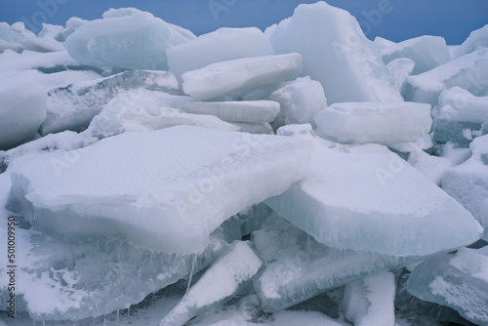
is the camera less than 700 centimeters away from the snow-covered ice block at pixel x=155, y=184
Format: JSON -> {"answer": true}
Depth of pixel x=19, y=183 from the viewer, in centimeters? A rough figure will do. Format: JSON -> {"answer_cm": 331}
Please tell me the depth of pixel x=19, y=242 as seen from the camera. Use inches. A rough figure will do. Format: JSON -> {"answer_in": 123}
